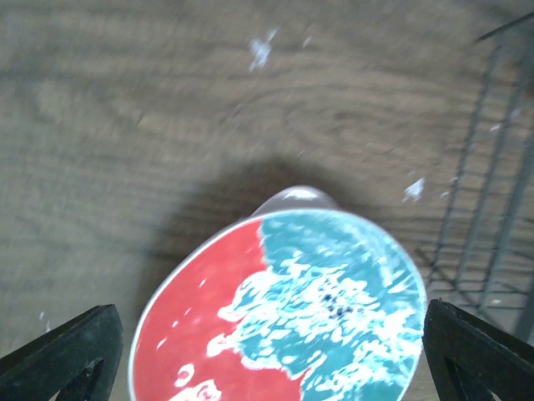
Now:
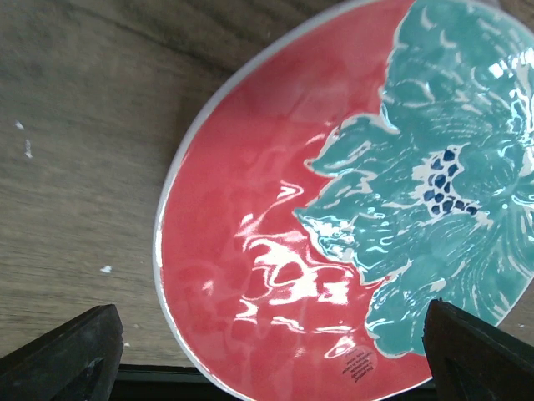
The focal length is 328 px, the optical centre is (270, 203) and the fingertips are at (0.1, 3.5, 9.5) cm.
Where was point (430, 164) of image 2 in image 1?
[315, 289]
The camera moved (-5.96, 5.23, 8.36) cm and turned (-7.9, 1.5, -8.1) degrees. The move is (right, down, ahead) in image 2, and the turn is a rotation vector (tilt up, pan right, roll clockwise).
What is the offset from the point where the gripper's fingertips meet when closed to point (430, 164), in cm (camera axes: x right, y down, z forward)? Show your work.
In image 1: (315, 289)
Lens distortion: small
With the camera's turn undone = (315, 289) rotated by (7.9, -1.5, 8.1) degrees = (296, 247)
Parallax in x = 296 - 430 = -134 px
Pixels from centre = 296 - 270 = 26 px
Depth = (focal length · move right - pixels from centre · move ahead) / parallax = (328 · (-5.96) - 26 · 8.36) / (-134) = (-1954.88 - 217.36) / (-134) = -2172.24 / (-134) = 16.2 cm
Right of the camera = (x - centre x) · depth / focal length = (430 - 270) · 16.2 / 328 = 7.9 cm
Down from the camera = (y - centre y) · depth / focal length = (164 - 203) · 16.2 / 328 = -1.9 cm
Offset = (right, down, depth) - fingertips = (7.9, -1.9, 16.2) - (0.1, 3.5, 9.5) = (7.8, -5.4, 6.7) cm
If I closed now, would that point be between the fingertips? no
